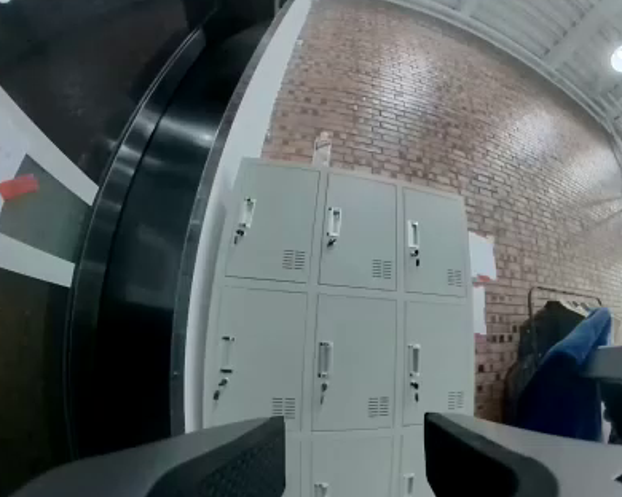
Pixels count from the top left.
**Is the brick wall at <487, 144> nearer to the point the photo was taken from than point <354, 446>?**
no

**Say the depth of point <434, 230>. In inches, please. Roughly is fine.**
33 inches

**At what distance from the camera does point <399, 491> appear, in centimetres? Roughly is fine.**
49 centimetres

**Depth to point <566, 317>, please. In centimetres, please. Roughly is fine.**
85 centimetres

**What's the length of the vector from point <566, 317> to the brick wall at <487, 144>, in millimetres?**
1479 millimetres

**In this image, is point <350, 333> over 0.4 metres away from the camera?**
yes

